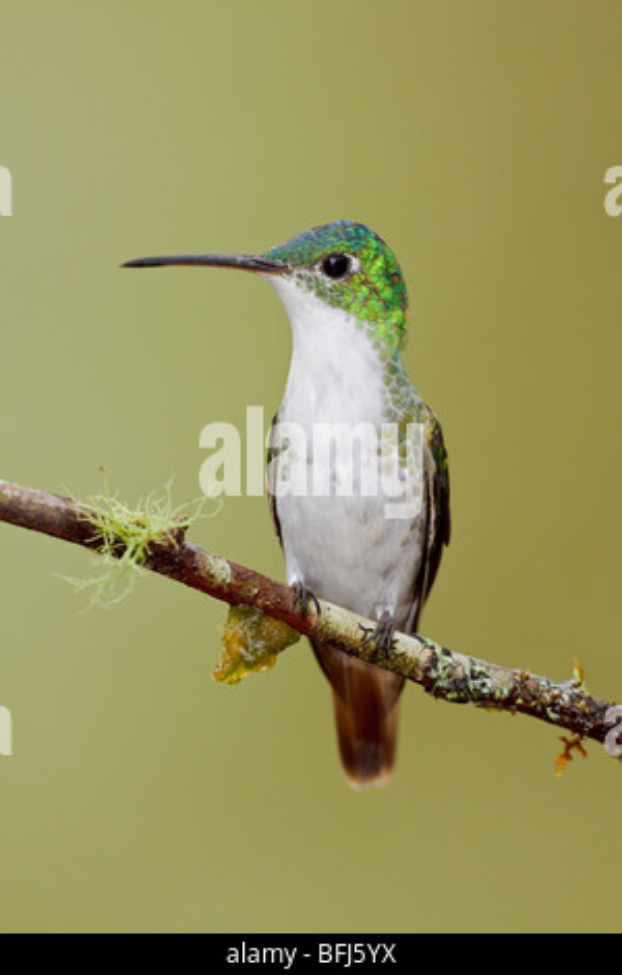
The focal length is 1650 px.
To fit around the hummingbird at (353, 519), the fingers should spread 0.9 inches.
